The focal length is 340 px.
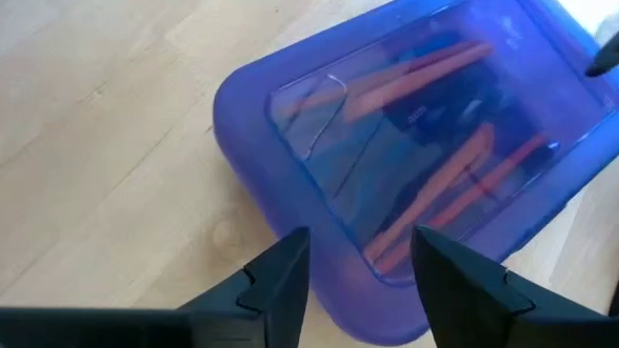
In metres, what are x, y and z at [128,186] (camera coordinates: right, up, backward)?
(-0.098, -0.007, -0.186)

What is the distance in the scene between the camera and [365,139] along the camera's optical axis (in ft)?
0.630

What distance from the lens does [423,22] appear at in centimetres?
18.8

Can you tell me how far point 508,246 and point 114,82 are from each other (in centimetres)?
23.1

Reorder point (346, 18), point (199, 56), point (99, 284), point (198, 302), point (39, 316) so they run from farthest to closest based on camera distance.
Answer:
point (346, 18) → point (199, 56) → point (99, 284) → point (198, 302) → point (39, 316)

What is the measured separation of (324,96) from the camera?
0.187m

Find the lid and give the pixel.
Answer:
(432, 146)

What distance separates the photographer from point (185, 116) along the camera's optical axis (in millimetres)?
204

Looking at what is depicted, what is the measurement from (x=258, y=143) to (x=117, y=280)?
0.103 meters

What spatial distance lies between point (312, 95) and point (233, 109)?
48 mm

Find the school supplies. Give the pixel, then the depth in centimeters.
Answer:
[441, 178], 19.4 centimeters

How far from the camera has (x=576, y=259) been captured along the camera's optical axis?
0.228 metres

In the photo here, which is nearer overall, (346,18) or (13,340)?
(13,340)

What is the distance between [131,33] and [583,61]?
10.87 inches

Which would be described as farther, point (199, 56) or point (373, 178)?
point (199, 56)

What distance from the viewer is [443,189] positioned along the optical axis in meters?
0.192

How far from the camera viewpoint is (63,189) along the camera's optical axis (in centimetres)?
18.0

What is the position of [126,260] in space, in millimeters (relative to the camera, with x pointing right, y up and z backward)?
(-94, -44, -175)

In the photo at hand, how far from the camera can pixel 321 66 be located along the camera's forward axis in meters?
0.167
